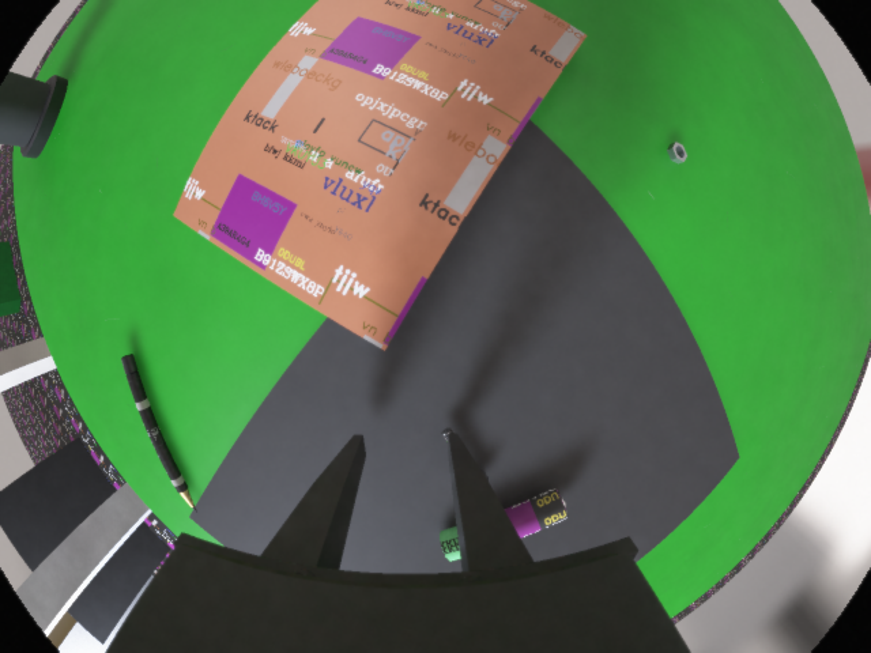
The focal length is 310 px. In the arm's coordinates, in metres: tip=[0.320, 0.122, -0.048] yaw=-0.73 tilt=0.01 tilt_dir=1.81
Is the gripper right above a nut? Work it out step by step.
Nut: at (679, 151)
Where the gripper would land: (407, 434)
Offset right in the picture ≈ 0.142 m
Offset up in the picture ≈ 0.135 m
Picture right, in the arm's axes = (cos(yaw), sin(yaw)) = (cos(-0.73), sin(-0.73)) = (0.745, -0.667)
Picture up, in the arm's axes = (-sin(yaw), cos(yaw)) = (0.667, 0.745)
Move = offset right × picture right + offset up × picture up = 0.142 × (0.745, -0.667) + 0.135 × (0.667, 0.745) = (0.196, 0.006) m
New position = tip + move = (0.320, 0.122) + (0.196, 0.006) = (0.516, 0.128) m
Length of the move = √(0.196² + 0.006²) = 0.196 m
Lined up (within 0.02 m)? 0.196 ≥ 0.02, so no
